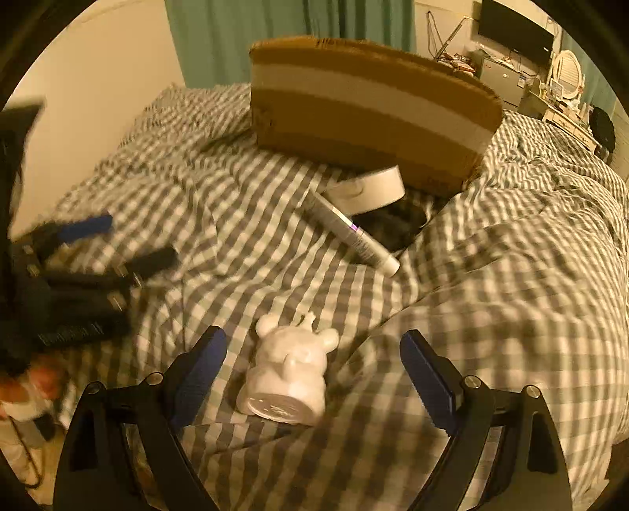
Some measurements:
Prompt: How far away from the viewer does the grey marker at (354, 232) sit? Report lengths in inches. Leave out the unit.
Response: 8.9

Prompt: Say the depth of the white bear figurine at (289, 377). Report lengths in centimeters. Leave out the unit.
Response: 12.0

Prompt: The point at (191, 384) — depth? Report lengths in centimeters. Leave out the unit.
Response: 7.1

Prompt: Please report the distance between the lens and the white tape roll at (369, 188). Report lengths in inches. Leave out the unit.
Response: 8.2

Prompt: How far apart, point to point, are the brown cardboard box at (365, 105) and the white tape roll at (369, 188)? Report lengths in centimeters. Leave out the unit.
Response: 8.9

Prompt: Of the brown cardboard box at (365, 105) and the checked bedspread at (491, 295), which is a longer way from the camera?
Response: brown cardboard box

